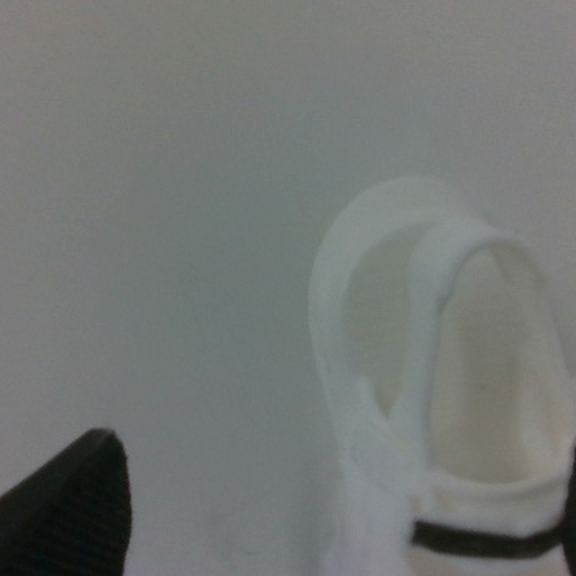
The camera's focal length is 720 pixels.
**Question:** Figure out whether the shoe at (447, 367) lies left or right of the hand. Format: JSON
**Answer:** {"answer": "right"}

